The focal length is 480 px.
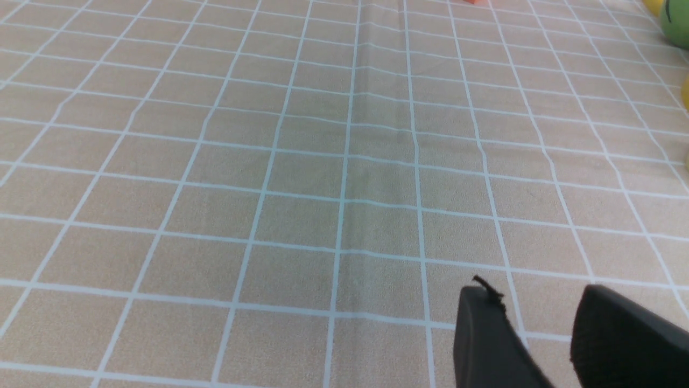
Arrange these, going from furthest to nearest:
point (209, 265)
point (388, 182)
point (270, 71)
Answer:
point (270, 71) > point (388, 182) > point (209, 265)

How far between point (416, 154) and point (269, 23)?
0.686 feet

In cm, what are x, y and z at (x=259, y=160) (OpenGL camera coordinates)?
(-5.7, 2.5, -31.0)

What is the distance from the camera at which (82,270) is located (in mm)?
234

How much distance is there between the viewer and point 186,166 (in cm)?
29.6

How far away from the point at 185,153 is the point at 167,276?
9.5 centimetres

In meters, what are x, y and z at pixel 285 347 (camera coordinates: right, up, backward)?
(-0.028, -0.066, -0.220)

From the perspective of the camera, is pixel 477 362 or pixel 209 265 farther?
pixel 209 265

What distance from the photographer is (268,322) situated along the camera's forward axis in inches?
8.97

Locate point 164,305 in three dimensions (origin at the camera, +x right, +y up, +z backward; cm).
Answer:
(-8.5, -4.9, -22.6)

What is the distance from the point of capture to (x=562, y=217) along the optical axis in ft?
1.02

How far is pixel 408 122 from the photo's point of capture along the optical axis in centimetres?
36.4

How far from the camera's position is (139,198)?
0.892ft

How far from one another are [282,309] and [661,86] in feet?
1.40

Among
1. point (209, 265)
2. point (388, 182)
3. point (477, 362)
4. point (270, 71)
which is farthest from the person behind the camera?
point (270, 71)

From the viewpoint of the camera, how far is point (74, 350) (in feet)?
0.67

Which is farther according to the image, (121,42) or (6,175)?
(121,42)

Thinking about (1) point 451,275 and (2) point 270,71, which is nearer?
(1) point 451,275

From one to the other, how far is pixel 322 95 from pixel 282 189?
0.11 m

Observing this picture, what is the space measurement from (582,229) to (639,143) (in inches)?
5.16

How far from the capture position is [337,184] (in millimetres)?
303

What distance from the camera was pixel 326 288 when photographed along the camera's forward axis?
0.806 feet

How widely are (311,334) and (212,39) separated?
0.29 metres
